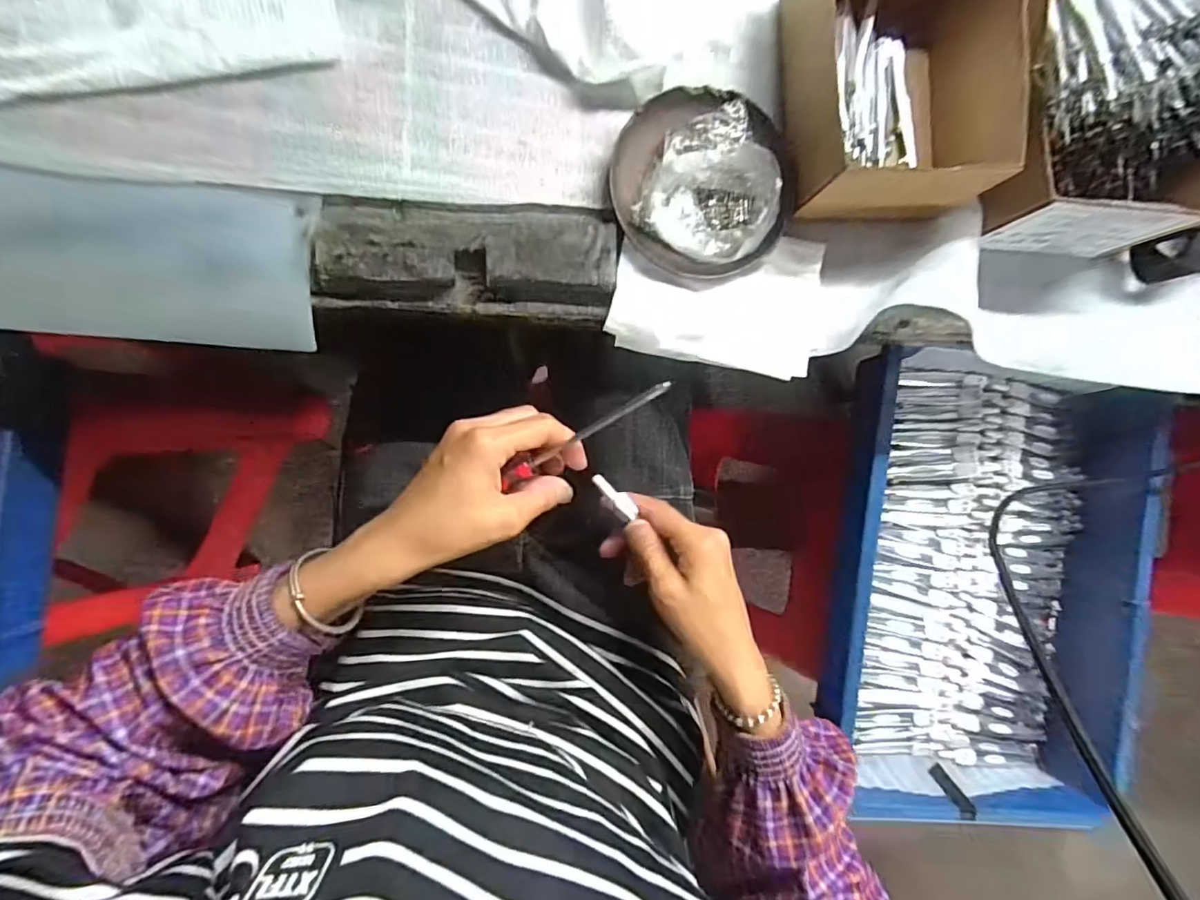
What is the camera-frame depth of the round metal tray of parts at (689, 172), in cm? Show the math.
Edges: (700, 87), (700, 280)
Physical size across the line of sight ≈ 12.1 cm
Apparent size = 280 − 87 = 193 px
Focal length ≈ 540 px
Distance from the camera = focal length × physical size / apparent size = 540 × 12.1 / 193 = 33.9 cm
